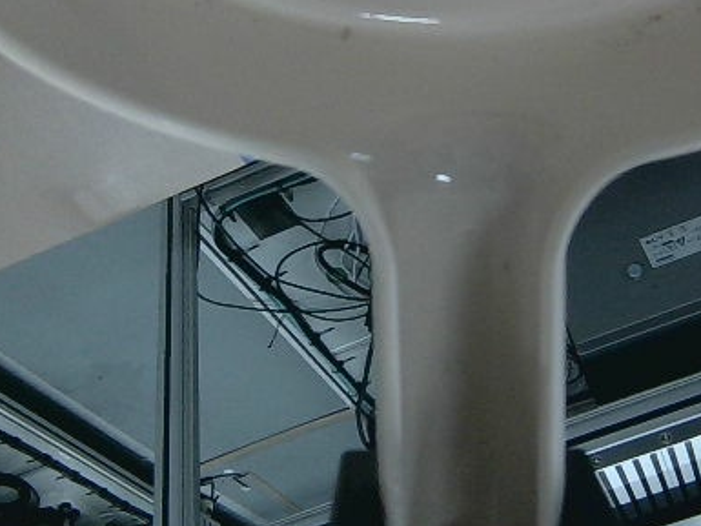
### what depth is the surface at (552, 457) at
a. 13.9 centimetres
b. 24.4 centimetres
a. 13.9 centimetres

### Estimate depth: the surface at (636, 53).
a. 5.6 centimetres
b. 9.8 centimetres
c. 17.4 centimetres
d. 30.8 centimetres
c. 17.4 centimetres

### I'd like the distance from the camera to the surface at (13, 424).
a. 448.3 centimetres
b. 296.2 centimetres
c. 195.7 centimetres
c. 195.7 centimetres

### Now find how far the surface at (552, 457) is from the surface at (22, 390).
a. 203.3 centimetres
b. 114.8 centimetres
a. 203.3 centimetres

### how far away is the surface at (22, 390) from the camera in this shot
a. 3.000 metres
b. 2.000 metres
b. 2.000 metres

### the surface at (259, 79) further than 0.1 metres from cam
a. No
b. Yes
b. Yes

